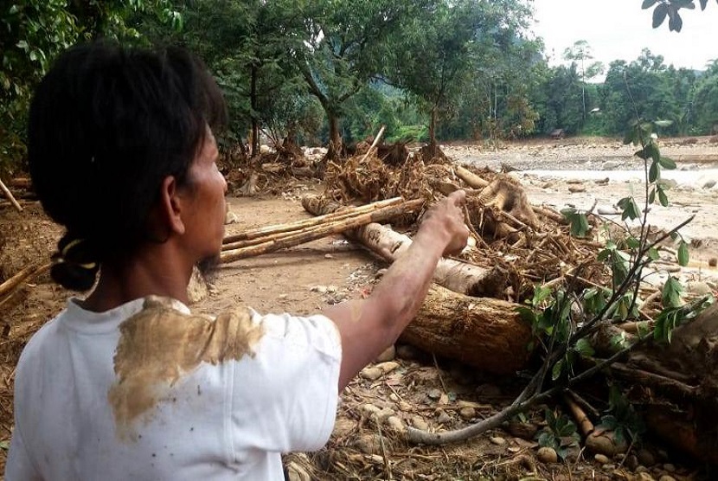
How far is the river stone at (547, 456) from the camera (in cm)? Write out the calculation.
Opposite edges: (536, 455), (557, 455)
Real span ≈ 9.5 cm
Span in the image = 557 − 536 = 21 px
Focal length ≈ 550 px
Distance from the camera = focal length × real span / span in the image = 550 × 9.5 / 21 = 248.8 cm
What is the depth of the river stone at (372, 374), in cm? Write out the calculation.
Opposite edges: (359, 374), (383, 374)
Real span ≈ 14.3 cm
Span in the image = 383 − 359 = 24 px
Distance from the camera = focal length × real span / span in the image = 550 × 14.3 / 24 = 327.7 cm
